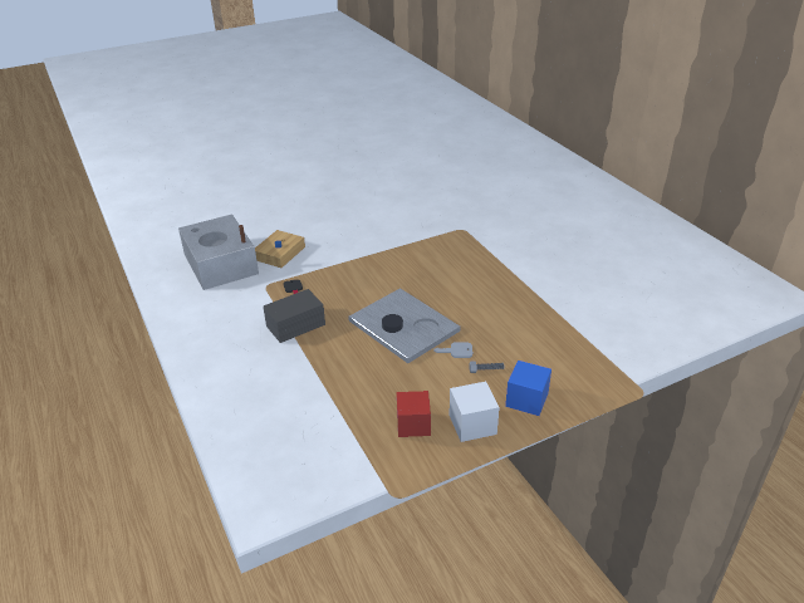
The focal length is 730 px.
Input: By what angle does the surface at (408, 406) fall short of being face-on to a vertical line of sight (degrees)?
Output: 0°
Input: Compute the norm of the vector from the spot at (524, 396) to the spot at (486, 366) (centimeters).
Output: 8 cm
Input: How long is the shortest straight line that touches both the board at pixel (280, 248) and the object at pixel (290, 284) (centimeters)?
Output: 4 cm
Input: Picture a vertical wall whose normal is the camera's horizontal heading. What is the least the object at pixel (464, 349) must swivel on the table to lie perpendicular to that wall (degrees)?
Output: 88°
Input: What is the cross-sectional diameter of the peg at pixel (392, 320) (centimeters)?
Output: 3 cm
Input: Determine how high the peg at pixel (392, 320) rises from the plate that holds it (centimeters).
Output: 1 cm
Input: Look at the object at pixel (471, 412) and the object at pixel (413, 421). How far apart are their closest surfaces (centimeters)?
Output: 2 cm
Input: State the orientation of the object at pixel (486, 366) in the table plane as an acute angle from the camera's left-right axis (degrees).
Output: 3°
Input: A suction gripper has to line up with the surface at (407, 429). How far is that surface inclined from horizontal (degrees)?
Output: 90°
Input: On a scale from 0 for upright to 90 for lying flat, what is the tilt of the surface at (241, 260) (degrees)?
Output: 0°
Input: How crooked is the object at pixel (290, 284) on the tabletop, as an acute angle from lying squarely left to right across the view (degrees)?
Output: 72°
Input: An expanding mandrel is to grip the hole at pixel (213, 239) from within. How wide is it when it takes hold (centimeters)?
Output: 4 cm
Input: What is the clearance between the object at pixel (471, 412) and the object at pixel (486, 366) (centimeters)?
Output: 6 cm
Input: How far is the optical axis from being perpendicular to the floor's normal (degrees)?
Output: 37°
